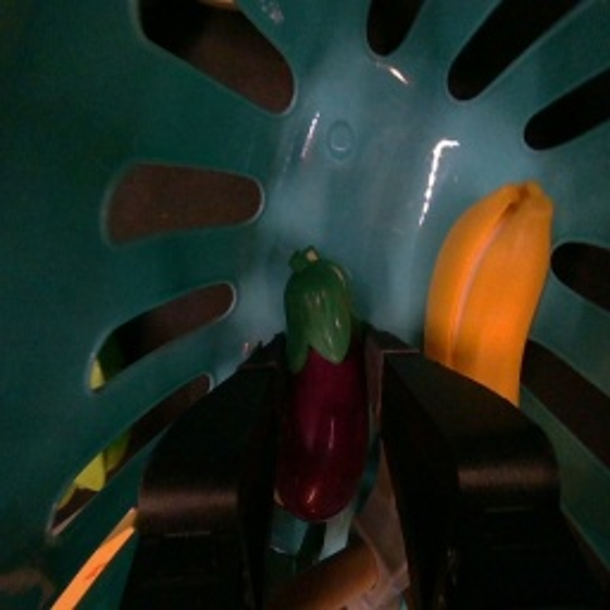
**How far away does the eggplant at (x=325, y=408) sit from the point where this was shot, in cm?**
12.7 centimetres, roughly.

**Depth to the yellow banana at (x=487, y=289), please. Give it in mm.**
Approximately 132 millimetres.

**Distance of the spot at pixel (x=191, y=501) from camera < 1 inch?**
no

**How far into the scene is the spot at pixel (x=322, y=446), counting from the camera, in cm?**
The depth is 12.6 centimetres.

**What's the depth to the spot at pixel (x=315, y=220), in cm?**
Depth: 15.5 centimetres.

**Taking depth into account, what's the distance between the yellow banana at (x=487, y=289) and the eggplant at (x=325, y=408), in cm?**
Best guess: 6.5 centimetres.

